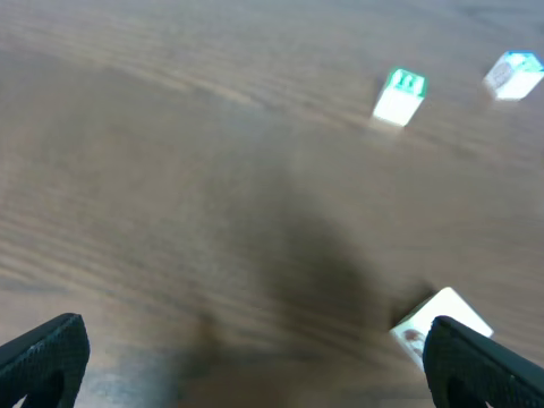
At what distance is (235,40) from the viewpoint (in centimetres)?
34.6

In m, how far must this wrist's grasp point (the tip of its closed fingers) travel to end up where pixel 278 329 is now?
0.12

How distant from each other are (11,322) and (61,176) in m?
0.10

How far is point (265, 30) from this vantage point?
363 mm

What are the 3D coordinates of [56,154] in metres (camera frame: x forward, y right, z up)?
(0.247, -0.150, 0.034)

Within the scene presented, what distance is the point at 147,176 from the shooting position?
0.25 metres

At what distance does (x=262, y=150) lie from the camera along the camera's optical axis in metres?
0.28

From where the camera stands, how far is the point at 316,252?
238 mm

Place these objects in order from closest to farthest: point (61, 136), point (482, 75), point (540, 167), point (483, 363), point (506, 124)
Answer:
point (483, 363) < point (61, 136) < point (540, 167) < point (506, 124) < point (482, 75)

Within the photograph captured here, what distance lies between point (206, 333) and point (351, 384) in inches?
3.26

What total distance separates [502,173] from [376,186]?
0.11m

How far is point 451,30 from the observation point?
1.365 feet

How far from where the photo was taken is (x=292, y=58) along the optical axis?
344 mm

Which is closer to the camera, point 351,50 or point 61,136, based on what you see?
point 61,136

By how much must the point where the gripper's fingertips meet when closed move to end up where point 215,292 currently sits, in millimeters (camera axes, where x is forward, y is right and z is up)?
(119, -27, -18)

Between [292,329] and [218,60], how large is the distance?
238mm

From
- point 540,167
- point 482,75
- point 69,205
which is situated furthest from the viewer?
point 482,75

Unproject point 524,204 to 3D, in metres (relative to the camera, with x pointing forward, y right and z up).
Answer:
(0.288, 0.192, 0.000)

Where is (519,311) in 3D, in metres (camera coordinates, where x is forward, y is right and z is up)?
(0.238, 0.156, -0.068)

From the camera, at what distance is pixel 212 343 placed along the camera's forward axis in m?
0.20

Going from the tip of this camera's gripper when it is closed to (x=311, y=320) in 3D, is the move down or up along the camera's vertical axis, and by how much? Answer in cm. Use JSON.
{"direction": "down", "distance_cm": 3.3}

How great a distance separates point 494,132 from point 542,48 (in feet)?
0.59

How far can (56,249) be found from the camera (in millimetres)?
212

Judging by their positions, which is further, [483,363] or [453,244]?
[453,244]

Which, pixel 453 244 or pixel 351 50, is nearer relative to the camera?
pixel 453 244

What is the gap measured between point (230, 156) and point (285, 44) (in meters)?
0.15

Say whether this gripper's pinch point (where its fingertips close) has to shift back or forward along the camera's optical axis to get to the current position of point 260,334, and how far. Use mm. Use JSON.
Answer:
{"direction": "forward", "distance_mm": 110}
